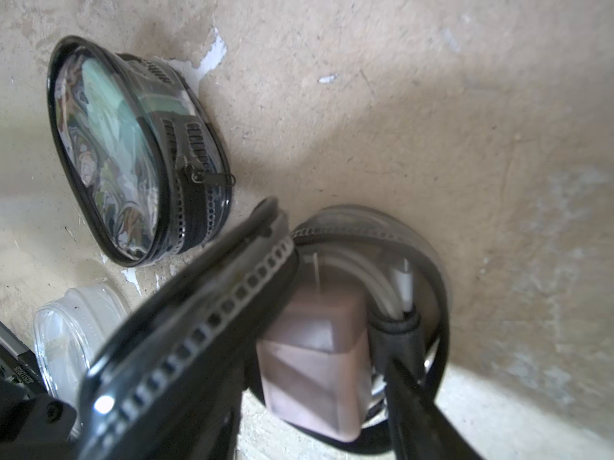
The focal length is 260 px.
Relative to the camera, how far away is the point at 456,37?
0.272ft

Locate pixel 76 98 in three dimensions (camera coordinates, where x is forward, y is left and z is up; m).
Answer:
(0.129, 0.113, 0.061)

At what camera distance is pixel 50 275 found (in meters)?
0.270

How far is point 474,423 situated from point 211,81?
18.6 centimetres

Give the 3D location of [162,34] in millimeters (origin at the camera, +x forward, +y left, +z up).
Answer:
(140, 77, 98)

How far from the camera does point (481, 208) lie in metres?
0.088

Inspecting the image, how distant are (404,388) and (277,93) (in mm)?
117

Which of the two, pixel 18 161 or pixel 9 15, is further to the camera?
pixel 18 161

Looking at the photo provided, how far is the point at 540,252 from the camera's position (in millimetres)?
83

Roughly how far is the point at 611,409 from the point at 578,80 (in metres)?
0.098

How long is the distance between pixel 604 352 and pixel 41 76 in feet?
1.176

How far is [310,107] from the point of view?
11.0 centimetres

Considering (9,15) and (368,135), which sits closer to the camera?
(368,135)

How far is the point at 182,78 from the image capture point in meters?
0.138

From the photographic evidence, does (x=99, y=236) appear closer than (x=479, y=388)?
No

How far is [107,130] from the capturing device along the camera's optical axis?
125mm

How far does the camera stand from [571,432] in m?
0.088
